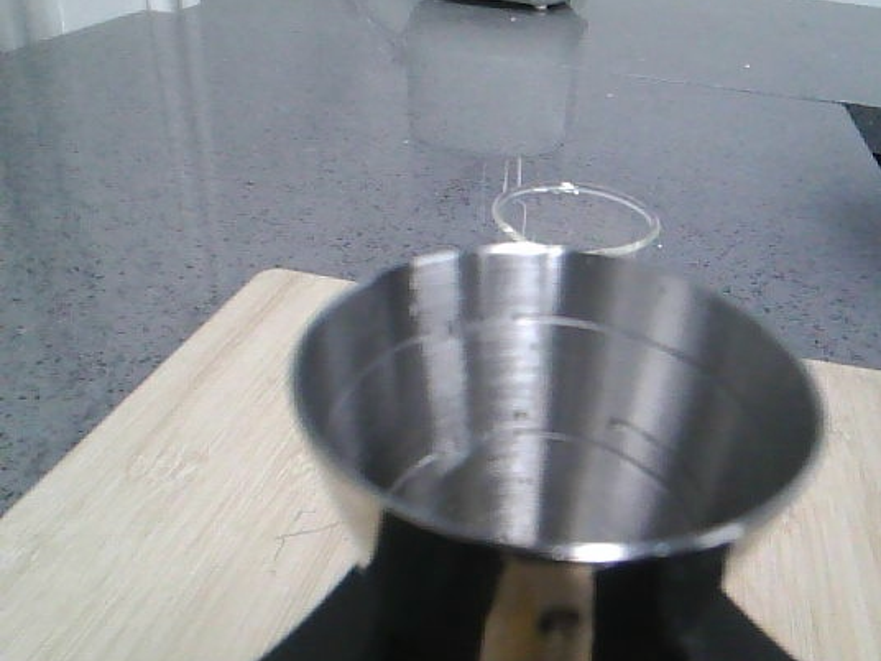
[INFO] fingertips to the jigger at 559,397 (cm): 3.0
